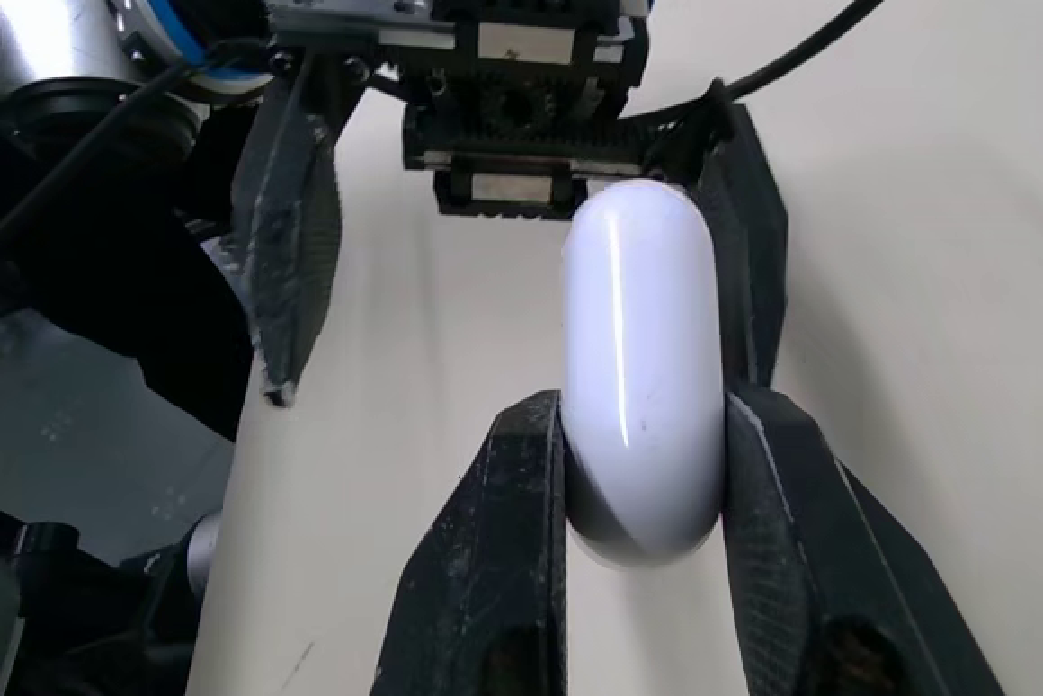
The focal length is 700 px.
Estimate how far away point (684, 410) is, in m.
0.08
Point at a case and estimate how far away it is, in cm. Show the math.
Location: (641, 353)
Endpoints: (642, 180), (642, 562)
Apparent span = 562 - 180 = 382 px
True span ~ 5.0 cm
Depth = focal length * true span / apparent span = 700 * 5.0 / 382 = 9.2 cm
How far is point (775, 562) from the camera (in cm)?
6.8
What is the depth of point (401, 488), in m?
0.25
